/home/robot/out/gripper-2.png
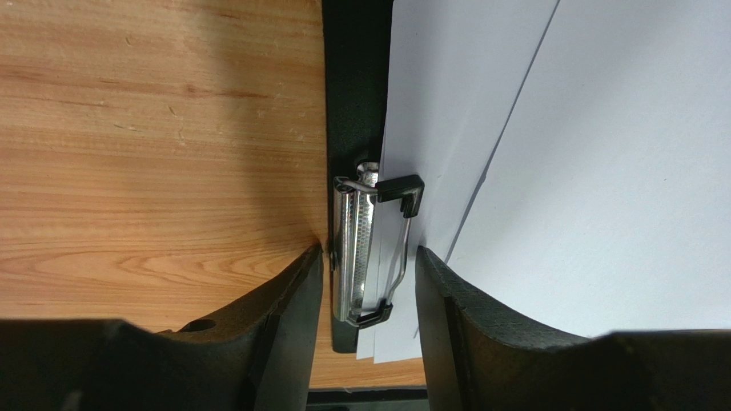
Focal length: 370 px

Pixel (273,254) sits 15.0 cm from the camera.
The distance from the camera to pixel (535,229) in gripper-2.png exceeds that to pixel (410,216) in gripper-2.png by 2.1 cm.
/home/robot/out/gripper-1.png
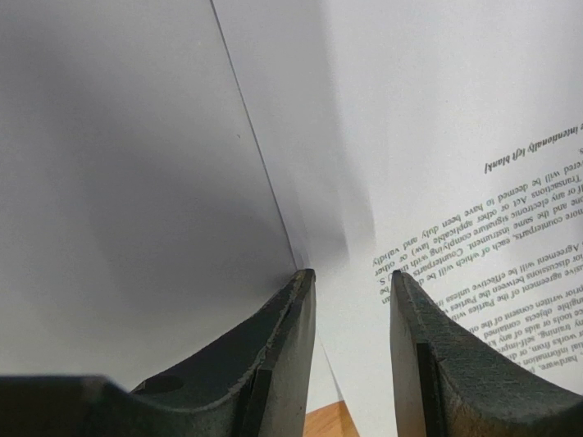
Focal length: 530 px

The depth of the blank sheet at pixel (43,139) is 9.4 cm.
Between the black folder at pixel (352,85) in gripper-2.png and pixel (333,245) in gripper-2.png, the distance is 6.8 cm.
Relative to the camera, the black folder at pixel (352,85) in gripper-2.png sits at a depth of 9.7 cm.
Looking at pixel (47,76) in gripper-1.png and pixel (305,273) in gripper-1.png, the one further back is pixel (305,273) in gripper-1.png.
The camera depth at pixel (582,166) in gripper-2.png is 12.7 cm.
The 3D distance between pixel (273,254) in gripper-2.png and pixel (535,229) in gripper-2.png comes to 10.8 cm.
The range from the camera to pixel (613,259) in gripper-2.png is 17.6 cm.
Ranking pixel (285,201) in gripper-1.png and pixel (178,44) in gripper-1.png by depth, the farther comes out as pixel (285,201) in gripper-1.png.
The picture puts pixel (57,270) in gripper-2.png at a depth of 14.5 cm.
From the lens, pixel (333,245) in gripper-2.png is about 14.6 cm away.
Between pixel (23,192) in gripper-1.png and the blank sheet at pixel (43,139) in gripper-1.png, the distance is 1.0 cm.
